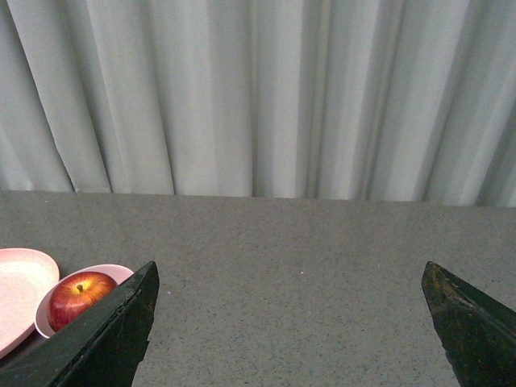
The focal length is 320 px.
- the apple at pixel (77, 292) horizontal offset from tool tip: Left 22.0 centimetres
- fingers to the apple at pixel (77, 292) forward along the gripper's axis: 19.0 centimetres
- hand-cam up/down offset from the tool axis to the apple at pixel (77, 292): Down 21.2 centimetres
